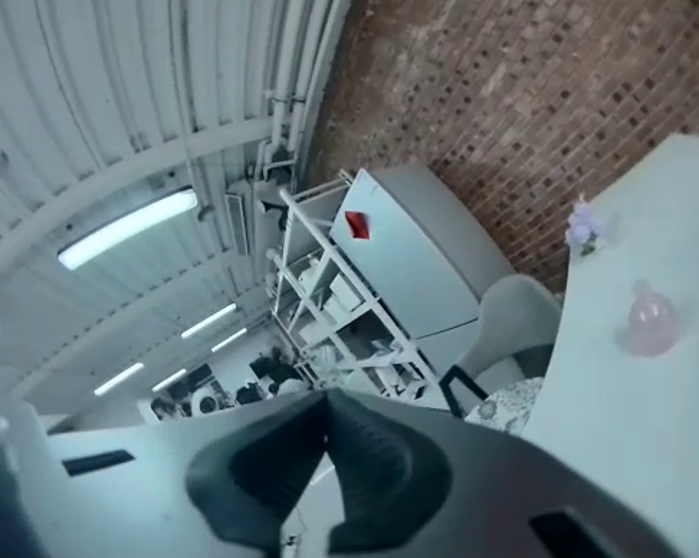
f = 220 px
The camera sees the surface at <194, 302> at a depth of 3.30m.
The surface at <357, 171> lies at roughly 1.74m from the camera.
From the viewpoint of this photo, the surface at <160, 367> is 3.23m away.
